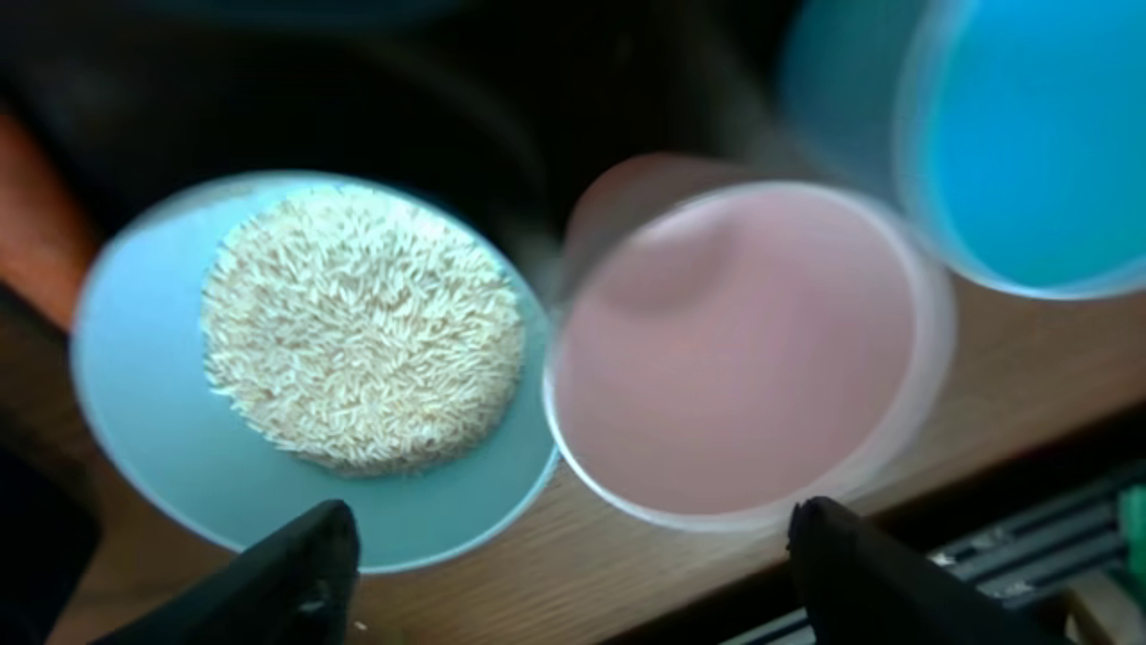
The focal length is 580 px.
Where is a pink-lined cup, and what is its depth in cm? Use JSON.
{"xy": [742, 361], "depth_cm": 15.2}
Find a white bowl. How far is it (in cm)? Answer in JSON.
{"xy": [144, 430], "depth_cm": 16.4}
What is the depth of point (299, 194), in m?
0.152
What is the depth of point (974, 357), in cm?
22.4
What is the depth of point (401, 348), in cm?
18.0
